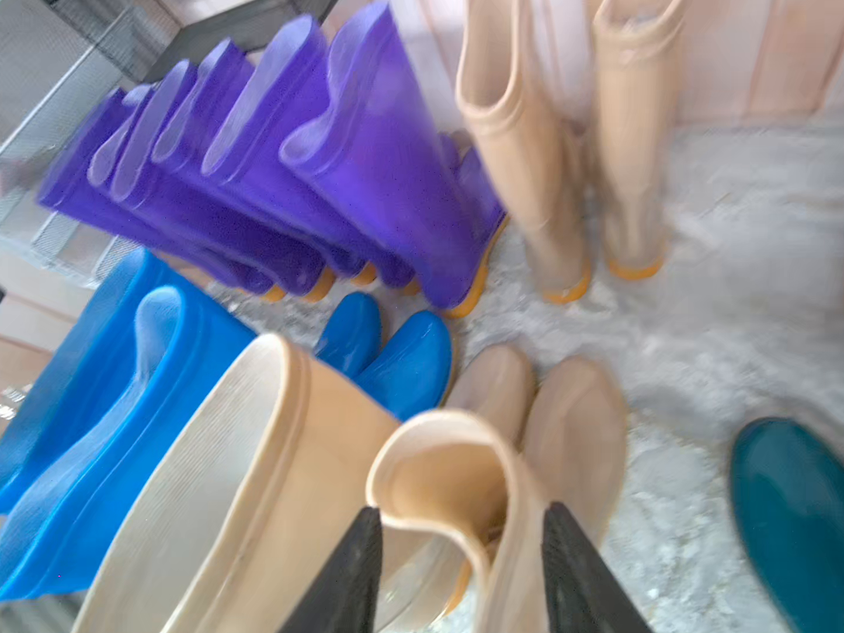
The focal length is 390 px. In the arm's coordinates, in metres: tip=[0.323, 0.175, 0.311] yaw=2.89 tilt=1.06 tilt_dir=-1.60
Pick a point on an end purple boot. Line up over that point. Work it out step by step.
End purple boot: at (373, 155)
Where the gripper would land: (598, 553)
Offset right in the image: about -0.094 m
Offset up in the image: about 0.228 m
Image right, in the arm's axes = (cos(yaw), sin(yaw)) = (cos(2.89), sin(2.89)) = (-0.969, 0.249)
Image up, in the arm's axes = (-sin(yaw), cos(yaw)) = (-0.249, -0.969)
Move = offset right * image right + offset up * image up = -0.094 * (-0.969, 0.249) + 0.228 * (-0.249, -0.969) = (0.034, -0.244) m
New position = tip + move = (0.323, 0.175) + (0.034, -0.244) = (0.357, -0.069) m
Distance to move = sqrt(0.034^2 + (-0.244)^2) = 0.246 m
Lined up before the move (within 0.02 m)? 0.246 >= 0.02, so no
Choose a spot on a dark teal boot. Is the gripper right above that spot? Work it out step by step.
Dark teal boot: at (833, 561)
Where the gripper would land: (598, 553)
Offset right in the image: about 0.143 m
Offset up in the image: about -0.005 m
Image right, in the arm's axes = (cos(yaw), sin(yaw)) = (cos(2.89), sin(2.89)) = (-0.969, 0.249)
Image up, in the arm's axes = (-sin(yaw), cos(yaw)) = (-0.249, -0.969)
Move = offset right * image right + offset up * image up = 0.143 * (-0.969, 0.249) + (-0.005) * (-0.249, -0.969) = (-0.137, 0.040) m
New position = tip + move = (0.323, 0.175) + (-0.137, 0.040) = (0.186, 0.215) m
Distance to move = sqrt((-0.137)^2 + 0.040^2) = 0.143 m
Lined up (within 0.02 m)? 0.143 >= 0.02, so no
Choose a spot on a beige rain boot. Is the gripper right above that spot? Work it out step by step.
Beige rain boot: at (525, 142)
Where the gripper would land: (598, 553)
Offset right in the image: about 0.015 m, ignoring height (the point only appears left of the landing spot because of the viewpoint)
Offset up in the image: about 0.192 m
Image right, in the arm's axes = (cos(yaw), sin(yaw)) = (cos(2.89), sin(2.89)) = (-0.969, 0.249)
Image up, in the arm's axes = (-sin(yaw), cos(yaw)) = (-0.249, -0.969)
Move = offset right * image right + offset up * image up = 0.015 * (-0.969, 0.249) + 0.192 * (-0.249, -0.969) = (-0.062, -0.182) m
New position = tip + move = (0.323, 0.175) + (-0.062, -0.182) = (0.261, -0.007) m
Distance to move = sqrt((-0.062)^2 + (-0.182)^2) = 0.192 m
Lined up (within 0.02 m)? 0.192 >= 0.02, so no
